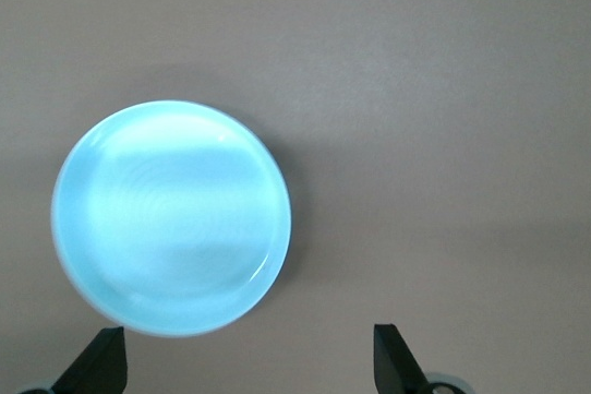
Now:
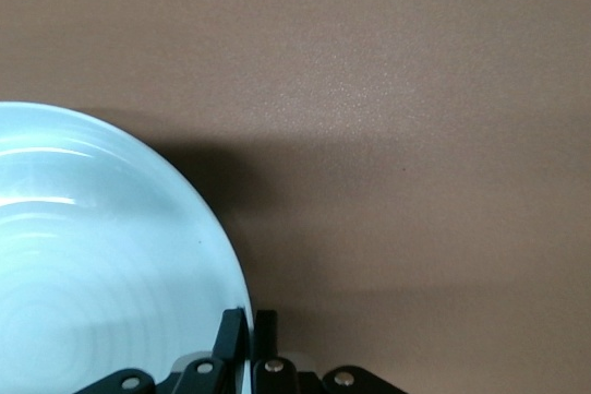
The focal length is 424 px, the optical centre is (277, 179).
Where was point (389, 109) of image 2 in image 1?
[371, 98]
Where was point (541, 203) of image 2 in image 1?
[452, 148]
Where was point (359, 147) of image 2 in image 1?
[355, 118]
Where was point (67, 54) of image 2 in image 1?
[206, 69]
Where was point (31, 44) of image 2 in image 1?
[188, 64]
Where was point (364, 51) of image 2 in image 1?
[359, 68]
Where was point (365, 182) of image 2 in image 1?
[359, 136]
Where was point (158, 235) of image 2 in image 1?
[251, 163]
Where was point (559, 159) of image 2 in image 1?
[462, 125]
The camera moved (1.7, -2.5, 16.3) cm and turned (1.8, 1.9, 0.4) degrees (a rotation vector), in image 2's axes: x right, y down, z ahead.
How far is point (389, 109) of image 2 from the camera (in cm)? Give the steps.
In image 1: (371, 98)
Lens distortion: small
Corrected for the turn = (371, 98) rotated by (-1.8, -1.9, -0.4) degrees = (355, 112)
Shift in x = 355 - 389 = -34 px
Pixels from centre = 355 - 277 = 78 px
Depth = (focal length * move right - pixels from centre * move ahead) / shift = (424 * 1.7 - 78 * 16.3) / (-34) = (720.8 - 1271.4) / (-34) = -550.6 / (-34) = 16.2 cm
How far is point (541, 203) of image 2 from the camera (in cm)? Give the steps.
In image 1: (452, 148)
Lens distortion: small
Corrected for the turn = (452, 148) rotated by (-1.8, -1.9, -0.4) degrees = (435, 161)
Shift in x = 435 - 541 = -106 px
Pixels from centre = 435 - 277 = 158 px
Depth = (focal length * move right - pixels from centre * move ahead) / shift = (424 * 1.7 - 158 * 16.3) / (-106) = (720.8 - 2575.4) / (-106) = -1854.6 / (-106) = 17.5 cm
